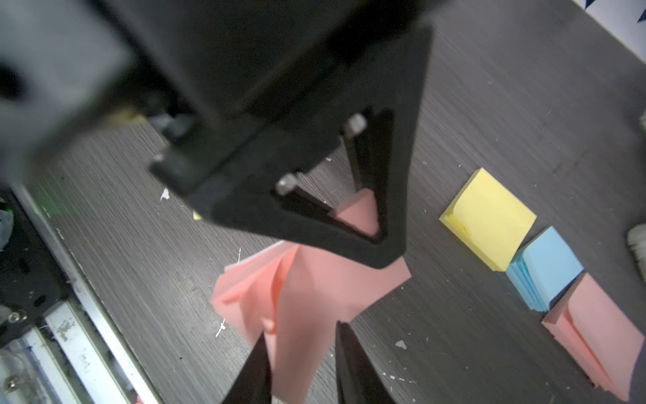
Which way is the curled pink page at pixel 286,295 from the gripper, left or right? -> From what I can see, left.
